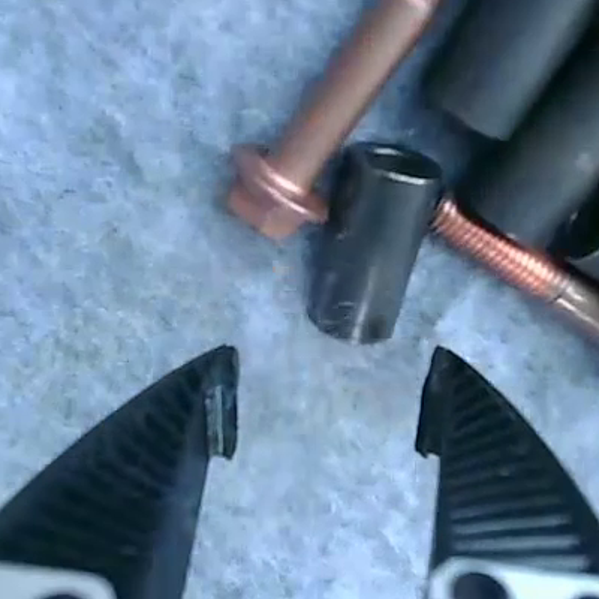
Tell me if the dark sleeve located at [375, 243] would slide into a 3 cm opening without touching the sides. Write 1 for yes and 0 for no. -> 1
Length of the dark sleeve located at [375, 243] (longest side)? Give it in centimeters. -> Approximately 3.7 cm.
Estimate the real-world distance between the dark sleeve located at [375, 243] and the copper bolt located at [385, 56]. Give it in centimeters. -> Approximately 3.2 cm.
